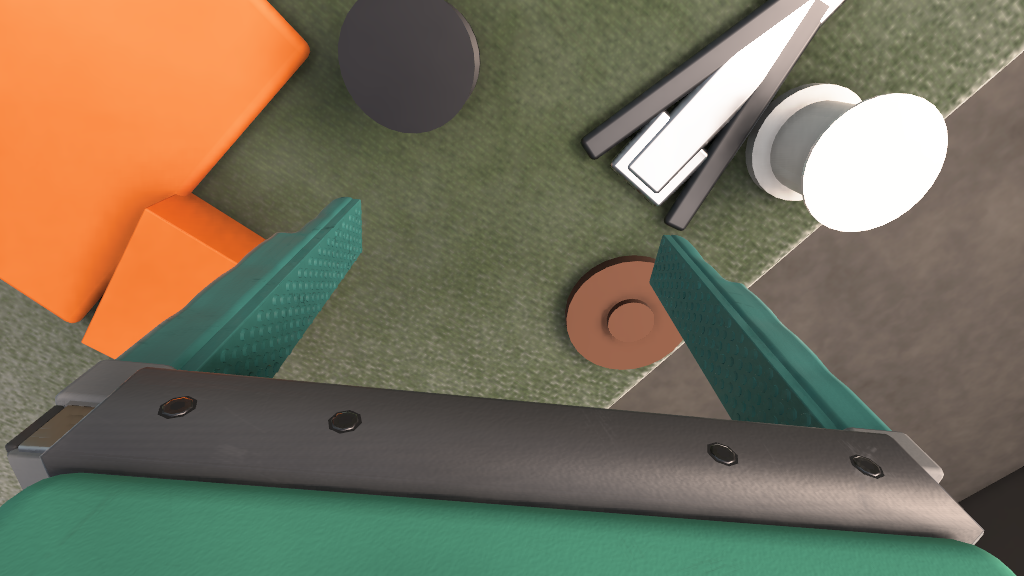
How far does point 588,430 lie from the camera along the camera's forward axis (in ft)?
0.248

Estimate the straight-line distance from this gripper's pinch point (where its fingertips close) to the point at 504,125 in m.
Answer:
0.143

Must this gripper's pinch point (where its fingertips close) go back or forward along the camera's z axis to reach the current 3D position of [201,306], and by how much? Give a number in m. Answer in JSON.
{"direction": "back", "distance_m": 0.095}

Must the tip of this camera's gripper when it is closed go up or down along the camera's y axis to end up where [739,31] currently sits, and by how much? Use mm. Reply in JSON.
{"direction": "up", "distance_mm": 135}

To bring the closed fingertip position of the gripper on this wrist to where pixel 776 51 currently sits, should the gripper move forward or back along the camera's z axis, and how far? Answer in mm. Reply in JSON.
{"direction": "forward", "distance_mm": 83}

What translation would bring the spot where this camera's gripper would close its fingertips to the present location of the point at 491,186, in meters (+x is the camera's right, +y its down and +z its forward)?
(-0.014, -0.053, 0.130)

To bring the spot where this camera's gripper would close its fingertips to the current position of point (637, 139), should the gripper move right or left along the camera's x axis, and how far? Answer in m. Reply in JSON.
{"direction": "right", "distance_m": 0.084}

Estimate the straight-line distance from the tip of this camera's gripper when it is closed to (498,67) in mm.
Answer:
154

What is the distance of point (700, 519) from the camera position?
0.066 metres

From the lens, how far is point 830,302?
123.7 cm

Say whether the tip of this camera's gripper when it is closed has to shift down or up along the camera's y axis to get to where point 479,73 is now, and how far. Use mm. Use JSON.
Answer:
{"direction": "up", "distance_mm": 118}

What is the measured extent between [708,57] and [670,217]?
0.103 metres

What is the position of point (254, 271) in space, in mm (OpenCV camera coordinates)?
(-71, -5, 130)

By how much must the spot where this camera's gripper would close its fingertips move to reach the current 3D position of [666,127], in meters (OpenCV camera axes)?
(0.102, -0.085, 0.103)

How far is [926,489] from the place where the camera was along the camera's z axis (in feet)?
0.240

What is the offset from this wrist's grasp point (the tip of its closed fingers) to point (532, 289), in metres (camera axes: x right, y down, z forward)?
(0.016, 0.021, 0.169)

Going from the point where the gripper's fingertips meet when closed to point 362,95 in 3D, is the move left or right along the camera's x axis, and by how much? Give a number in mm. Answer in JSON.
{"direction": "left", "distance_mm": 79}

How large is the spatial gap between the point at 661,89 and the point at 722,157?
6.4cm

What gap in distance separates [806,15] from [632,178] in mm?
134

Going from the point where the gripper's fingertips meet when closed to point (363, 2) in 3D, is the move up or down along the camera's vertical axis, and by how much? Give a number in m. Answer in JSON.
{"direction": "up", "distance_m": 0.120}
